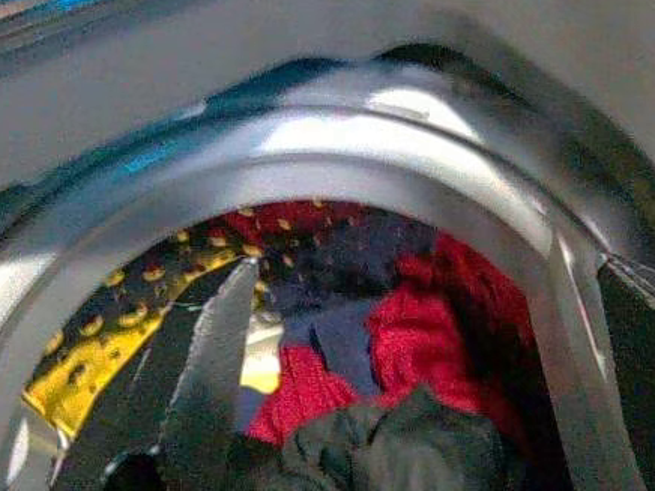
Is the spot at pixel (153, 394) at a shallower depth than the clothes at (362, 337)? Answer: yes
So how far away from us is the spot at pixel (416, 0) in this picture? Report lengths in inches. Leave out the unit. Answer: 11.8
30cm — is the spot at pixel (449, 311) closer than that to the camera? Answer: no
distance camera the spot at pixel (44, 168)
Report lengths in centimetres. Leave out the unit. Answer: 29.1
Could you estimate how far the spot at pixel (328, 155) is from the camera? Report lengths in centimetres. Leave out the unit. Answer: 38.8
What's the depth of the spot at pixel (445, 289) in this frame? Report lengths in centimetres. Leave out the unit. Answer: 56.0
